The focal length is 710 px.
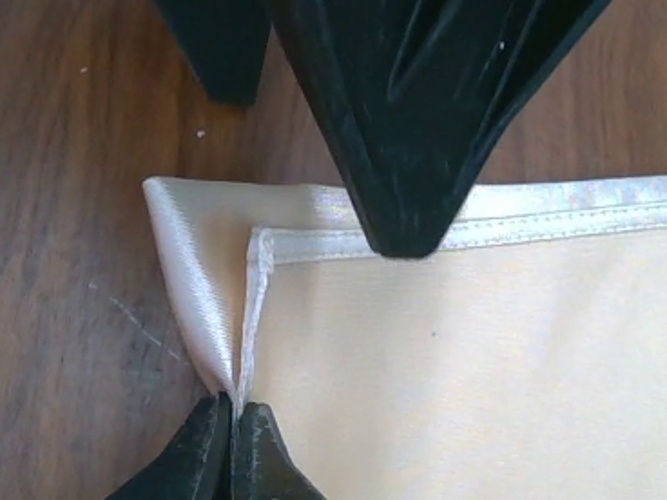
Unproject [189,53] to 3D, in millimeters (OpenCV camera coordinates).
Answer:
(-38, -51, 186)

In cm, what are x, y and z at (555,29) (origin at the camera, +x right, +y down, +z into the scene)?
(3.3, -3.3, 11.1)

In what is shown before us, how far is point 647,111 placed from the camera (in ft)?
0.754

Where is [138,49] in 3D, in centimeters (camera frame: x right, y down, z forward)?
(-5.6, -5.7, 20.2)

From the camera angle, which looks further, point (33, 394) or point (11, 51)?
point (11, 51)

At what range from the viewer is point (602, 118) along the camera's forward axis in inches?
8.90

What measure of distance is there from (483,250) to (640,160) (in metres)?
0.062

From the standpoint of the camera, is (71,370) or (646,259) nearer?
(71,370)

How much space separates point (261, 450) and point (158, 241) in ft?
0.279

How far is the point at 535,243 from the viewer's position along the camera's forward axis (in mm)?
208

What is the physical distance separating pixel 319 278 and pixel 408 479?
5.8 cm

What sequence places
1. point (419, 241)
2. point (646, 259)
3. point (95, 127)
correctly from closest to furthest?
point (419, 241), point (95, 127), point (646, 259)

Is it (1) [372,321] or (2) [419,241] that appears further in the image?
(1) [372,321]

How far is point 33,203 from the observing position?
0.186 metres

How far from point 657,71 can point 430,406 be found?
131mm

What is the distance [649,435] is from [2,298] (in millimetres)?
182

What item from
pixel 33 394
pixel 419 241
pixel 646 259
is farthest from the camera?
pixel 646 259

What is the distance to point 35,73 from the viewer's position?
0.640ft

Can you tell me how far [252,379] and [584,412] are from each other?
0.094 meters

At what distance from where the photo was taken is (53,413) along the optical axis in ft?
0.571

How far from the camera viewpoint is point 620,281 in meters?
0.212

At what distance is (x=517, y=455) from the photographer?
0.631 feet

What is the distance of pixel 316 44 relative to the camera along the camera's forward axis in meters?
0.096
